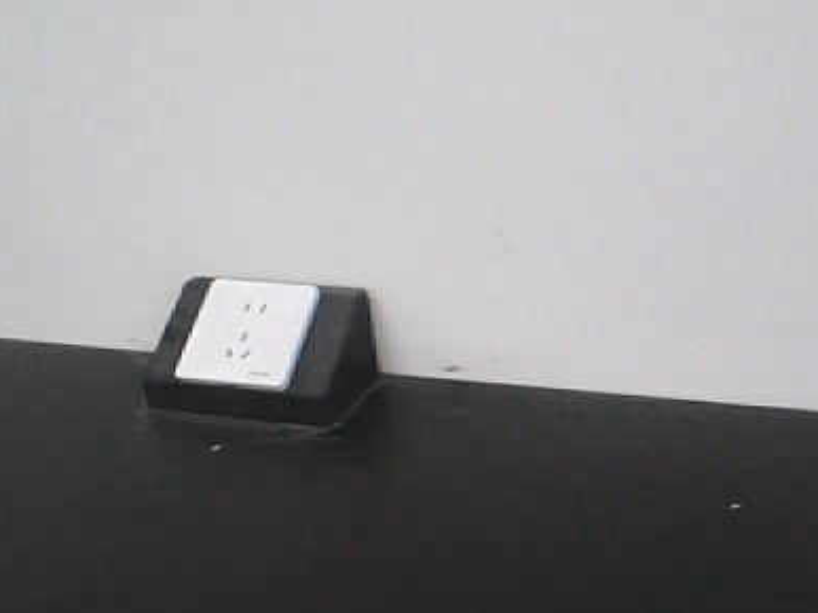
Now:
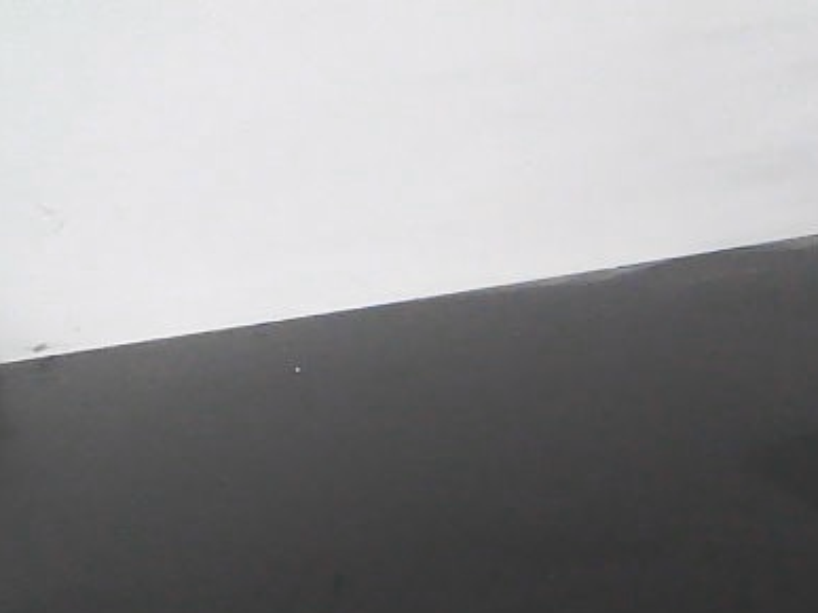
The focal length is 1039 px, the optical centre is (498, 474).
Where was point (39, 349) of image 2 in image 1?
[451, 370]
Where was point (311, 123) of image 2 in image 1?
out of view
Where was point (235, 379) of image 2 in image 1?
[659, 496]
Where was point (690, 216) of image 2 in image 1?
out of view
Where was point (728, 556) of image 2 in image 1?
out of view
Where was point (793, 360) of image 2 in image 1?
out of view
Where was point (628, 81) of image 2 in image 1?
out of view
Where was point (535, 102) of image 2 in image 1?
out of view
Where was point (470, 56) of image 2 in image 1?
out of view
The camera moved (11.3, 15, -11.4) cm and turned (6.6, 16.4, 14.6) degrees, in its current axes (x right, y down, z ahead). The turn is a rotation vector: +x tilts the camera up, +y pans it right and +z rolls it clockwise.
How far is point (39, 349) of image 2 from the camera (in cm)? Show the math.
Same point in image 1: (451, 370)
Lens distortion: small
Without the rotation = (451, 370) rotated by (-6.6, -16.4, -14.6) degrees = (133, 542)
Shift in y = 542 - 349 = 193 px
Pixels from centre = 542 - 474 = 68 px
Depth = (focal length * move down - pixels from centre * move ahead) / shift = (1039 * 15 - 68 * (-11.4)) / 193 = (15585 - (-775.2)) / 193 = 16360.2 / 193 = 84.8 cm
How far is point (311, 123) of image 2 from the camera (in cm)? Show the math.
Same point in image 1: out of view, so can't triangulate
Depth ≈ 78.3 cm
